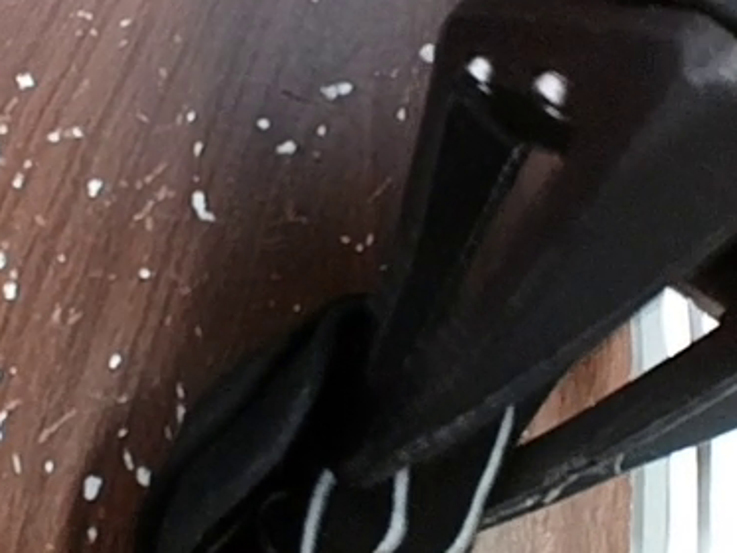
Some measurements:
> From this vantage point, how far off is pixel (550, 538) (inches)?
5.2 inches
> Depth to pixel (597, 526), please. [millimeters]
137 millimeters
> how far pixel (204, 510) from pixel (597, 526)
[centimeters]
9.0 centimeters
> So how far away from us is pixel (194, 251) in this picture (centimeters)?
12.1 centimeters
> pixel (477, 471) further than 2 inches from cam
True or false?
True
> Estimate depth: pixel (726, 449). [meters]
0.163 meters
